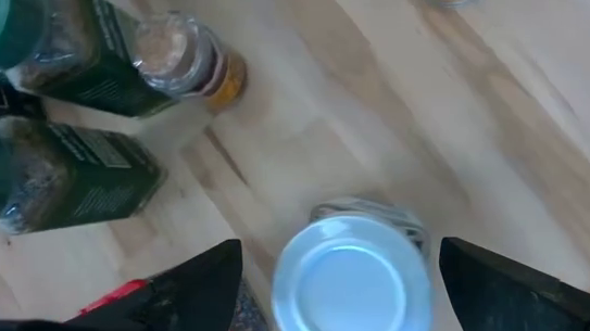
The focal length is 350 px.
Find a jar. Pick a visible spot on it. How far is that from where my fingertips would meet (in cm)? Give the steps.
Where the fingertips would meet: at (340, 253), depth ≈ 11.0 cm
Jar: at (52, 176), depth ≈ 15.3 cm
Forward = object depth − fingertip depth = 15.3 − 11.0 = 4.3 cm
Right of the fingertips ≈ -12.2 cm
Down from the fingertips ≈ -2.6 cm
Distance = √(forward² + right² + down²) = √(4.3² + (-12.2)² + (-2.6)²) = 13.2 cm
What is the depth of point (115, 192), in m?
0.192
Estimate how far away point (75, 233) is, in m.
0.248
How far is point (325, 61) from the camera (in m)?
0.204
